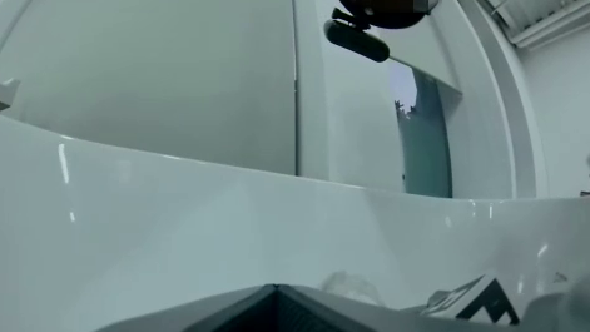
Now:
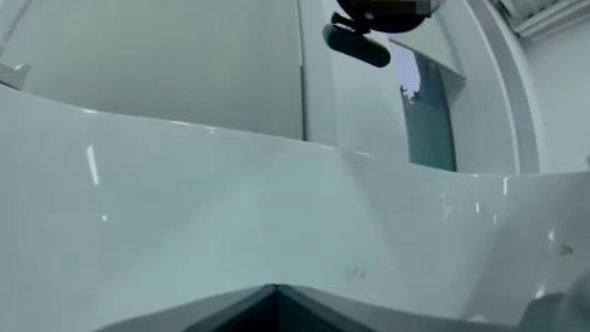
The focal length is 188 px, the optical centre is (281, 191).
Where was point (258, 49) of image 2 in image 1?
[253, 63]
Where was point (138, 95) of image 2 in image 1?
[129, 109]
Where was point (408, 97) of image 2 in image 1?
[405, 111]
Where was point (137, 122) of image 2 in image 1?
[124, 147]
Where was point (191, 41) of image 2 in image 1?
[184, 53]
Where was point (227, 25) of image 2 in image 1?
[222, 37]
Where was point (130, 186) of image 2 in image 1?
[118, 214]
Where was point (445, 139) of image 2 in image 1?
[439, 153]
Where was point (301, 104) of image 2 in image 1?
[295, 122]
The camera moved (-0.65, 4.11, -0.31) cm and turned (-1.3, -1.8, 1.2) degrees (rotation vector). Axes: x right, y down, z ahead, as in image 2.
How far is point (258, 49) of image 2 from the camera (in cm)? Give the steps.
Same point in image 1: (253, 63)
Lens distortion: too large to triangulate
Depth by eye ≈ 50.2 cm
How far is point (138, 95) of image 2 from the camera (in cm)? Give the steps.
Same point in image 1: (129, 109)
Lens distortion: too large to triangulate
Depth by eye ≈ 42.0 cm
